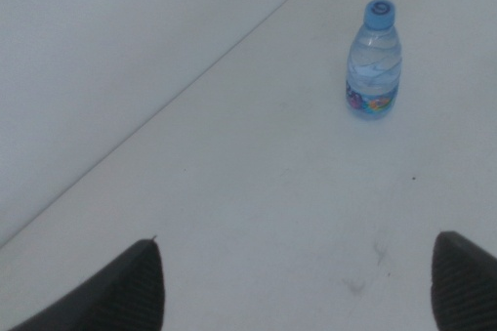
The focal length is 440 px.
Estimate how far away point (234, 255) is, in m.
0.523
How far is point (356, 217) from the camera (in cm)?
52.0
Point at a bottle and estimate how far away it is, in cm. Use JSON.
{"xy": [373, 63], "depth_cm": 48.6}
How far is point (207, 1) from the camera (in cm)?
61.1
